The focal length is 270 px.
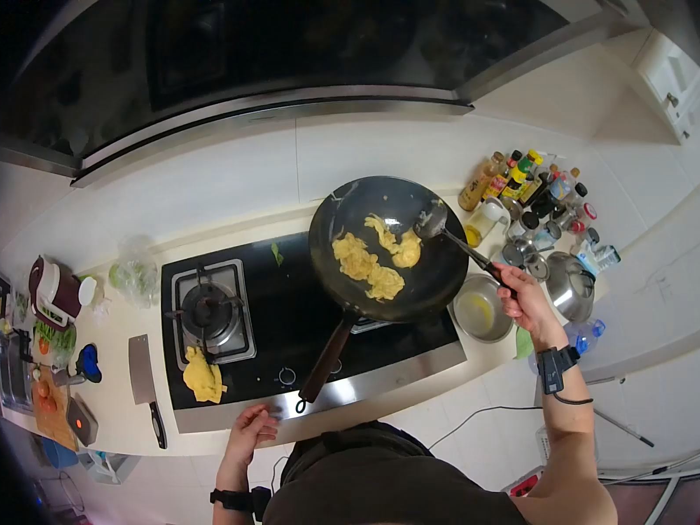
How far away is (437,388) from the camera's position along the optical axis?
57.5 centimetres

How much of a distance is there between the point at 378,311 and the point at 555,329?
0.37m

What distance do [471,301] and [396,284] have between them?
249 mm

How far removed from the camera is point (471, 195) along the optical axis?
0.80 metres

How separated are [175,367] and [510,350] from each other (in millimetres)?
893

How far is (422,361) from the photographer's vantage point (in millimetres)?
831

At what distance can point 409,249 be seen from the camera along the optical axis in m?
0.65

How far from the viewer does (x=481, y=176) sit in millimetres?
735

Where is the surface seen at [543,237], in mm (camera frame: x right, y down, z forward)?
(684, -94, 778)

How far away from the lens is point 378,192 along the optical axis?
0.65 metres

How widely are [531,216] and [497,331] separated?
399mm

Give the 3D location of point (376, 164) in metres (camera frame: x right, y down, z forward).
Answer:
(0.073, -0.284, 0.745)

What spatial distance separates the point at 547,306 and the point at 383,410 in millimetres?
407

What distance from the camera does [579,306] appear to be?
27.91 inches

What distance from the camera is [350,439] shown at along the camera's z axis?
1.309ft

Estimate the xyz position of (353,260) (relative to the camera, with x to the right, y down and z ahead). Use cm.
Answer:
(0.8, -0.4, 62.3)

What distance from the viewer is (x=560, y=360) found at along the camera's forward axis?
0.966 ft
